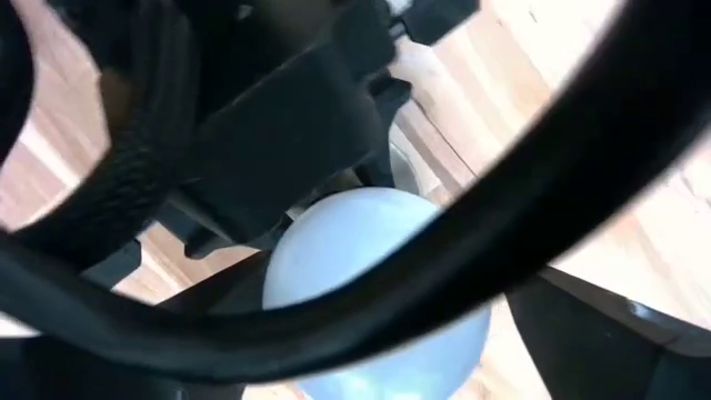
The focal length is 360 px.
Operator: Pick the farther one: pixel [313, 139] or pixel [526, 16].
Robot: Of pixel [313, 139] and pixel [526, 16], the one farther from the camera is pixel [526, 16].
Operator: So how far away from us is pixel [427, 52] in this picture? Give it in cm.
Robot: By my estimate, pixel [427, 52] is 20.8 centimeters from the camera.
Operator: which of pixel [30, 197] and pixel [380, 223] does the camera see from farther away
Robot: Looking at pixel [30, 197] and pixel [380, 223], the one further back is pixel [30, 197].
